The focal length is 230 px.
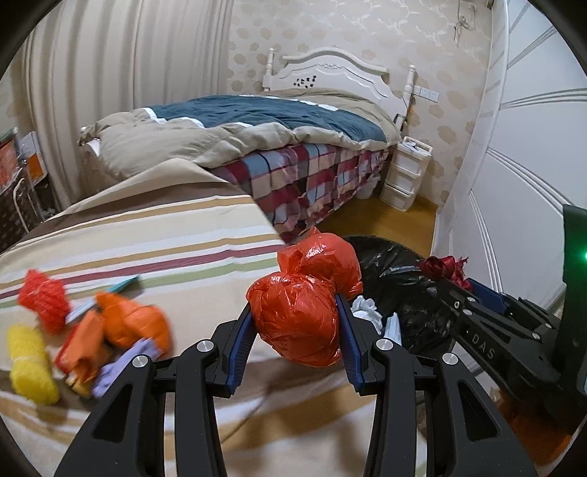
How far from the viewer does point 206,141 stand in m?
0.404

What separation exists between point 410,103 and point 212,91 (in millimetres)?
1909

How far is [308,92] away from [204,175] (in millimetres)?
1888

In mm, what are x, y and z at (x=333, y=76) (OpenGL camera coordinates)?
(371, 1538, -1724)

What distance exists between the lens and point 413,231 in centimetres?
151.8

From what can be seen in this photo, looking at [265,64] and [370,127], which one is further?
[265,64]

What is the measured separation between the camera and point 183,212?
27.6 centimetres

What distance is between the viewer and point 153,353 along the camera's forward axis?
112 mm

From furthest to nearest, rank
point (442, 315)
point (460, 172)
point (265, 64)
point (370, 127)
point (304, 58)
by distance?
point (265, 64) > point (304, 58) > point (460, 172) > point (370, 127) > point (442, 315)

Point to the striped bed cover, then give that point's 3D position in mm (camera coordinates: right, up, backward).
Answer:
(146, 235), at (-180, 5, -235)

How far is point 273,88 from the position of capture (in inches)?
83.11

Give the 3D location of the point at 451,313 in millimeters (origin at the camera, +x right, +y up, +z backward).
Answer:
(251, -116, -281)

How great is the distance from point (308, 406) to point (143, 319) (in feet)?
0.423

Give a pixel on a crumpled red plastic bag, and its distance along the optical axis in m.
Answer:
(301, 312), 0.089 m

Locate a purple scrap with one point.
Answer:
(120, 368)

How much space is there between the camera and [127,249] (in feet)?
0.697

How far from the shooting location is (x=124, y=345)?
0.111m

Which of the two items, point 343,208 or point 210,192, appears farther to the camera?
point 343,208

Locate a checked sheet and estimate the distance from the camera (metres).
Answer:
[304,176], 0.724 metres

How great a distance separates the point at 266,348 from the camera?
156 millimetres

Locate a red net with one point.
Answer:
(44,301)

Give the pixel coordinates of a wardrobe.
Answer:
(533,146)

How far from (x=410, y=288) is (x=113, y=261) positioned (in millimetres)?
466
